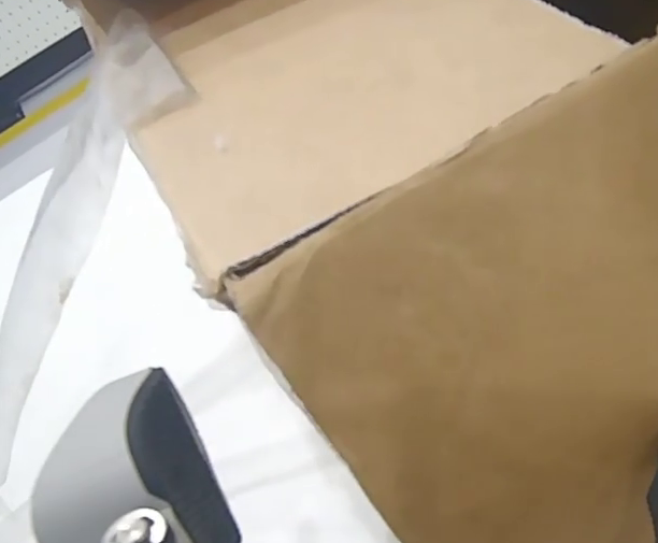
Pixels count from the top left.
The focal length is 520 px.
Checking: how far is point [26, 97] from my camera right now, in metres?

Estimated at 2.219 m.

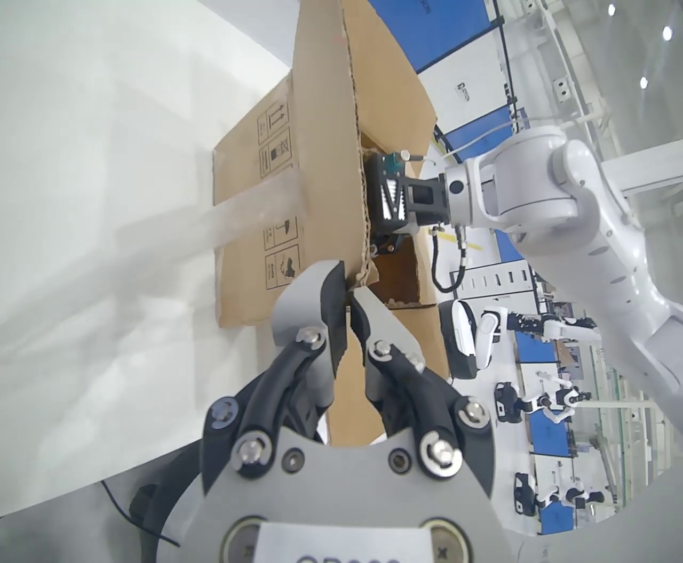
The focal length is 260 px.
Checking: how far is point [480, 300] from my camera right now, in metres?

Estimated at 3.012 m.

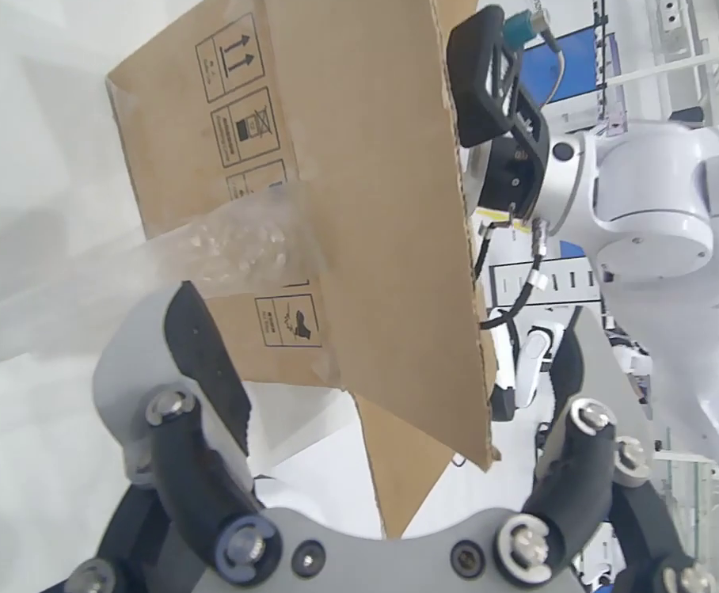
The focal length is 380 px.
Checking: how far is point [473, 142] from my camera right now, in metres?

Estimated at 0.203 m.

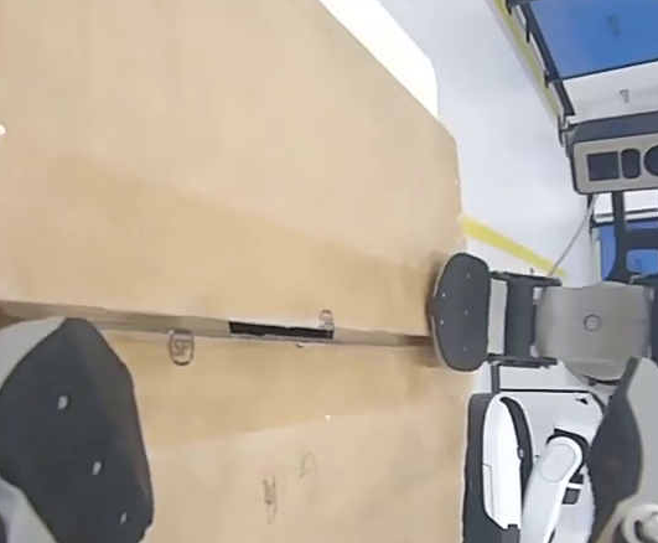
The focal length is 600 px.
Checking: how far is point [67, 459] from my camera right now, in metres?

Estimated at 0.094 m.

